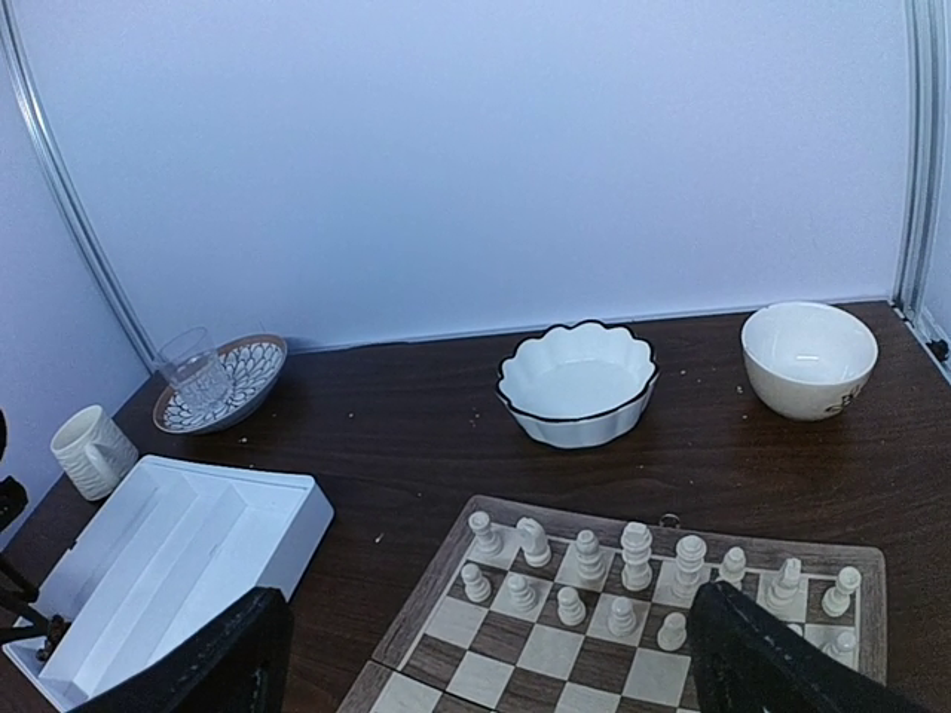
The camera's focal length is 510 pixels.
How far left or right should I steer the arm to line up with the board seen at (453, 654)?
19 millimetres to the left
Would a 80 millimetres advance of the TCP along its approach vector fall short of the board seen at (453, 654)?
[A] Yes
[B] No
[A]
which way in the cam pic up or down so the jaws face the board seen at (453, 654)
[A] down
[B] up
[A]
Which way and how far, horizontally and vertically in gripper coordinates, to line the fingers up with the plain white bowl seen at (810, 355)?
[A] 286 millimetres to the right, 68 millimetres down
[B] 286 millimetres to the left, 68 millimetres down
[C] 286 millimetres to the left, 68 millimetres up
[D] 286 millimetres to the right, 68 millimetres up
[A]
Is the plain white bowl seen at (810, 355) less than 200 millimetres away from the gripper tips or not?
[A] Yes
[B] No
[B]
